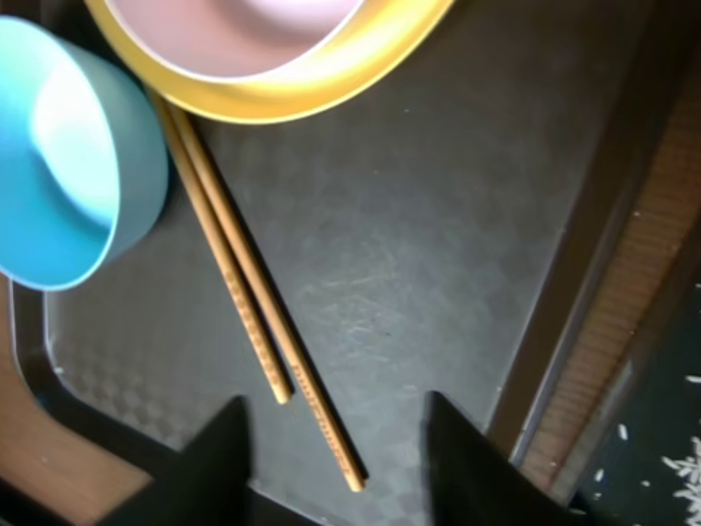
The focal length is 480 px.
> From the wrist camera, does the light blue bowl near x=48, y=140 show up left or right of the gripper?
left
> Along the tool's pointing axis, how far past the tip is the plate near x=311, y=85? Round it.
13cm
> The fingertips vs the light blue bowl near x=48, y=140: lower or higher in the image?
lower
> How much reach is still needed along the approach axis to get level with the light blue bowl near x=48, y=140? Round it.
19cm
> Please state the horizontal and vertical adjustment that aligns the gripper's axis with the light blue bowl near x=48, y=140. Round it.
16cm to the left, then 2cm up
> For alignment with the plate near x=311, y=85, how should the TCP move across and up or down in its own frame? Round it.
1cm to the left, then 6cm up
